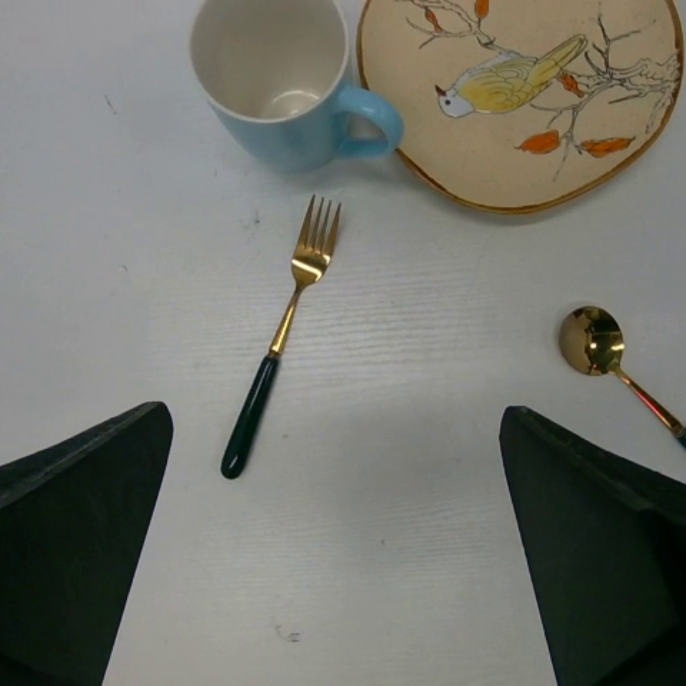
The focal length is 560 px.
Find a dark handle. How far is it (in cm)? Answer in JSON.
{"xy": [252, 413], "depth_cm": 35.9}
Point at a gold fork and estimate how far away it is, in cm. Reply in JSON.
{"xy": [319, 235], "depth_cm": 36.7}
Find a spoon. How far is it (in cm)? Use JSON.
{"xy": [592, 342], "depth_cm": 34.1}
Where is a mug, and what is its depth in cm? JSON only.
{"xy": [270, 57], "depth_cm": 32.4}
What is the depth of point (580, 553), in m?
0.098
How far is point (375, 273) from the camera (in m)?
0.366
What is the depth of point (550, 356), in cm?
35.7
